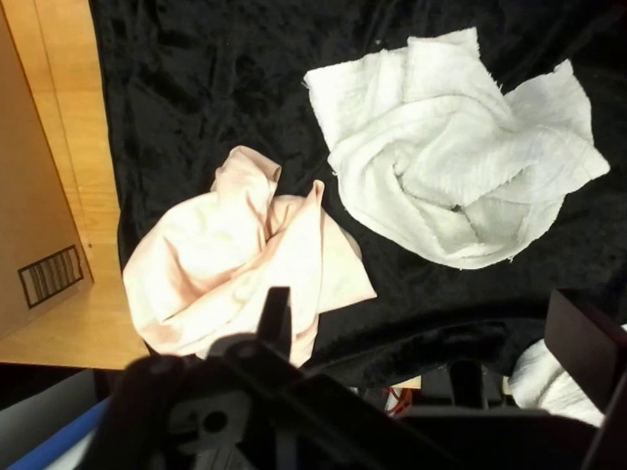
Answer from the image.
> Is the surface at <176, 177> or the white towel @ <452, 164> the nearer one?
white towel @ <452, 164>
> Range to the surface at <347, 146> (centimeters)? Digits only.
39.0
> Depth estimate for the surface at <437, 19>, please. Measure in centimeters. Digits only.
37.7
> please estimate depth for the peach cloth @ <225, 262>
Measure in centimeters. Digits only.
40.1
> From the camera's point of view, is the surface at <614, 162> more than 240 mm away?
Yep.
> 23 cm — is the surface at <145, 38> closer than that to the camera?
Nope.
